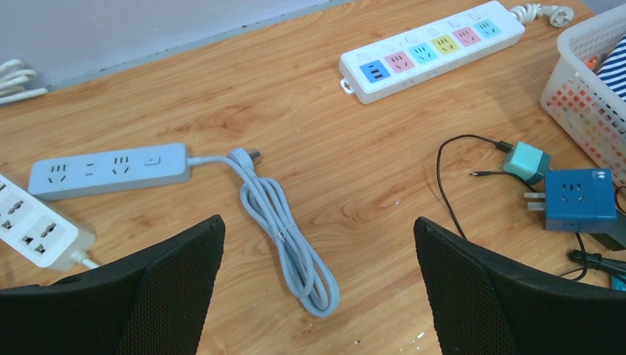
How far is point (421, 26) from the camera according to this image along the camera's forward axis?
53.5 centimetres

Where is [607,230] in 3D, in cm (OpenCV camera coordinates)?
(31.9, 5.5, 34.7)

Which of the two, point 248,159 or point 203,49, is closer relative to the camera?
point 248,159

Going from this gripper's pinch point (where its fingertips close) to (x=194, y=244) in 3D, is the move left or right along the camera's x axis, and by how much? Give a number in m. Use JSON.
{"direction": "left", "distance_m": 0.044}

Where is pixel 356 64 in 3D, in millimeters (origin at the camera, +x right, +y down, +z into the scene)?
(54, -164, 452)

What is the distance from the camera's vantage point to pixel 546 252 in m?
0.383

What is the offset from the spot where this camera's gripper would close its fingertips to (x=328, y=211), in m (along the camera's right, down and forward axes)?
(0.013, 0.019, 0.243)

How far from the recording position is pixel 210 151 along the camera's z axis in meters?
0.418

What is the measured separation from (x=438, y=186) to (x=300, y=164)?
0.182 meters

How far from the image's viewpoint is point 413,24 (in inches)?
21.07

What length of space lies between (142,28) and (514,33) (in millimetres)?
566

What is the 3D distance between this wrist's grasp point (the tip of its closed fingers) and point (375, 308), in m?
0.242

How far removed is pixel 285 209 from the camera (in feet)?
1.176

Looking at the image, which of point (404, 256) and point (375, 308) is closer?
point (375, 308)

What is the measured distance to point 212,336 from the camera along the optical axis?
13.00 inches

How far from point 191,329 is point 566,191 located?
0.400 m

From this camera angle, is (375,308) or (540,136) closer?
(375,308)

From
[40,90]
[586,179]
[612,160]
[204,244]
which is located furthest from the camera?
[40,90]

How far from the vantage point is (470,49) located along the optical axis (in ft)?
1.567

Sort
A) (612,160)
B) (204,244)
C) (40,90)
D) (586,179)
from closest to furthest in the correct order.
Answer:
(204,244), (586,179), (612,160), (40,90)

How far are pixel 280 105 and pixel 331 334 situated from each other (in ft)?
0.991

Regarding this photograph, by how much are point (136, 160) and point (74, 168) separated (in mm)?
71

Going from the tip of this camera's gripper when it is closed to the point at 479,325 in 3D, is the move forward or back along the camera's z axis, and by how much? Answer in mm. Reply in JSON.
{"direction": "back", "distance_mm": 63}

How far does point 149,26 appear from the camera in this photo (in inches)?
18.24

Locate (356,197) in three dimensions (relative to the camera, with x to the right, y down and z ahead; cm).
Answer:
(4.8, 2.1, 40.2)

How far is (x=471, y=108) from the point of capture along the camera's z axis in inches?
18.45

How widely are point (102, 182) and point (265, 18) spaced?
36.1 cm
